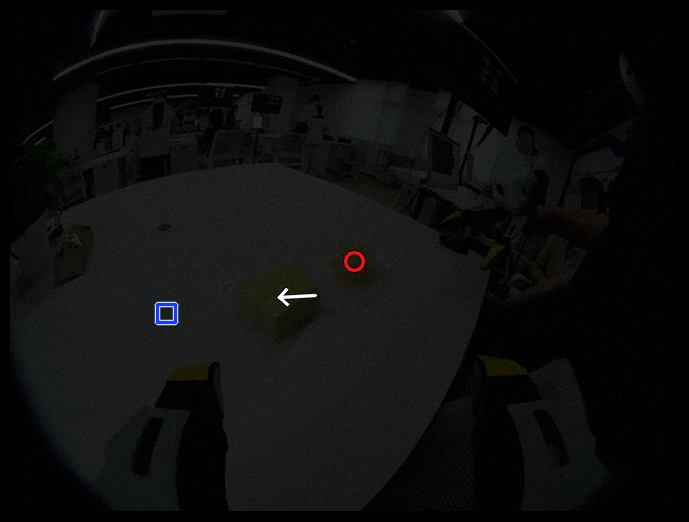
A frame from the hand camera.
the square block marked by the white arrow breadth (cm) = 9
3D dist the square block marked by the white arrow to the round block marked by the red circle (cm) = 15
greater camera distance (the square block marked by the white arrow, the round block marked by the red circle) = round block
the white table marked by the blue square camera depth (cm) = 23
